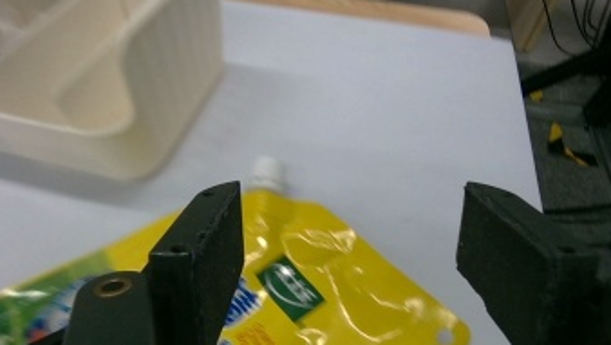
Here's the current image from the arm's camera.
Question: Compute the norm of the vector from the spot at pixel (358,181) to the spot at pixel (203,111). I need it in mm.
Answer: 118mm.

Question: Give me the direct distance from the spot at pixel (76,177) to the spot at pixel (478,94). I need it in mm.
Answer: 276mm.

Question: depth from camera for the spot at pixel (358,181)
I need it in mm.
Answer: 236mm.

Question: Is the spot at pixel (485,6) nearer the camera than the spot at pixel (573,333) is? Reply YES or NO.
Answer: NO.

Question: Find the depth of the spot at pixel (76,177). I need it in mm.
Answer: 237mm.

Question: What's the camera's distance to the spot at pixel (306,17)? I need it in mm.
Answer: 350mm.

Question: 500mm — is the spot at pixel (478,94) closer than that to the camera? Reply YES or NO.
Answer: YES.

